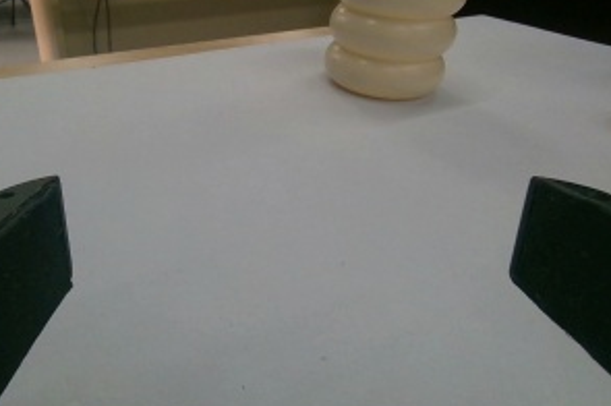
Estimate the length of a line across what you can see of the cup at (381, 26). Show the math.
True span ≈ 10.1 cm
Opposite edges: (330, 19), (455, 37)
Span in the image = √((455 - 330)² + (37 - 19)²) = 126 px
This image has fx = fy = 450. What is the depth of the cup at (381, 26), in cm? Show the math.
Distance from the camera = focal length × true span / span in the image = 450 × 10.1 / 126 = 36.1 cm
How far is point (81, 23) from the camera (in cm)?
148.8
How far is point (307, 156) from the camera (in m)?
0.294
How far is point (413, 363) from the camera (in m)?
0.165
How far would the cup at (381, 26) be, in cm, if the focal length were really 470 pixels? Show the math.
Distance from the camera = focal length × true span / span in the image = 470 × 10.1 / 126 = 37.7 cm
